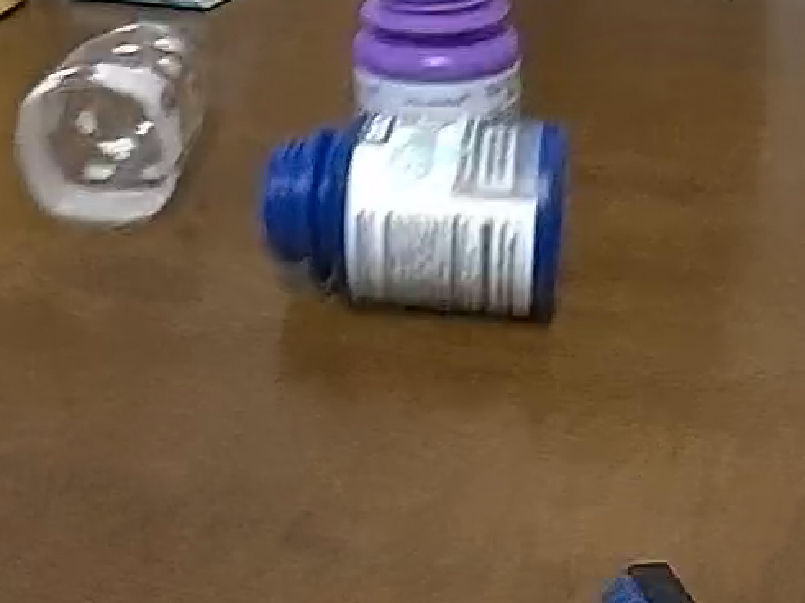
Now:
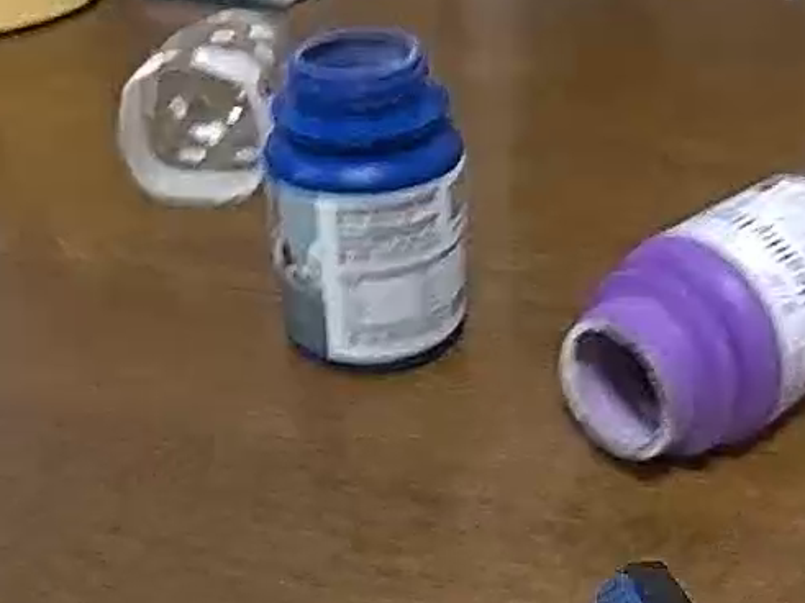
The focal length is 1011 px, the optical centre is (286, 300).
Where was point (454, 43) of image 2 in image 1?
hidden
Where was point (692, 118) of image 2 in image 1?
[622, 124]
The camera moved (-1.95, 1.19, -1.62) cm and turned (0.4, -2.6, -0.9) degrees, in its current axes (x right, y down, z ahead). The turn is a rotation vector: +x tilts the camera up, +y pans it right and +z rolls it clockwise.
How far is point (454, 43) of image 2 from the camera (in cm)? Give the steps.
In image 1: hidden, so can't triangulate
Estimated depth ≈ 57.9 cm
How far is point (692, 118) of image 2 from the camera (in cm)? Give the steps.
In image 1: (622, 124)
Lens distortion: too large to triangulate
Estimated depth ≈ 46.6 cm
